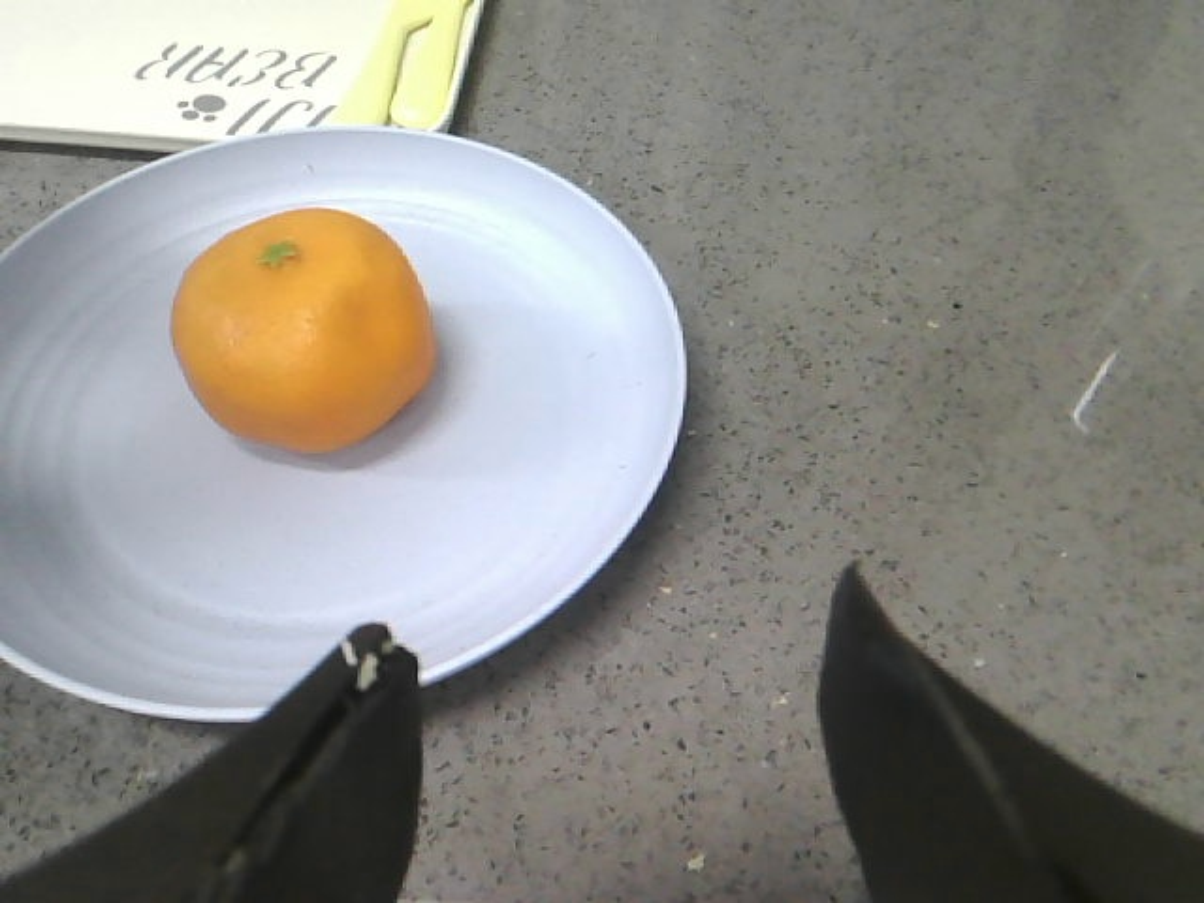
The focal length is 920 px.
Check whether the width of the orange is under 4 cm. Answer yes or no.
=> No
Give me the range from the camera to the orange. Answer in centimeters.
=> Around 25.2 cm
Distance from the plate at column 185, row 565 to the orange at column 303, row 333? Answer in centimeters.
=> Around 7.9 cm
